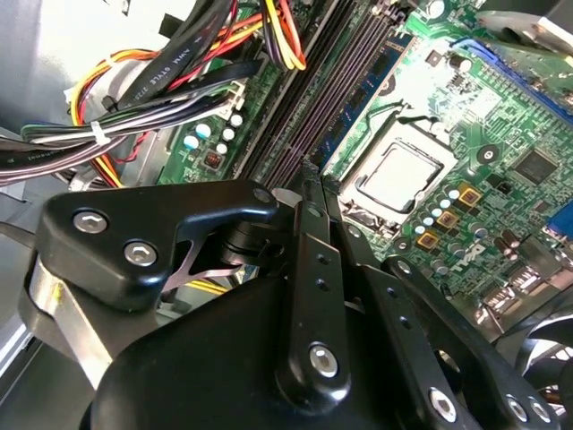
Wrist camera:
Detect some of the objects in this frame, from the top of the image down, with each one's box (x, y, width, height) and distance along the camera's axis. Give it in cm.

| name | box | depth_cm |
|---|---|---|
| yellow and red wire | [71, 0, 235, 187] | 11.0 |
| black cable bundle | [117, 0, 116, 110] | 10.8 |
| green motherboard | [326, 0, 247, 297] | 20.4 |
| green motherboard | [158, 1, 163, 184] | 19.1 |
| blue RAM stick | [313, 33, 101, 136] | 16.7 |
| black cable bundle | [0, 60, 261, 125] | 12.9 |

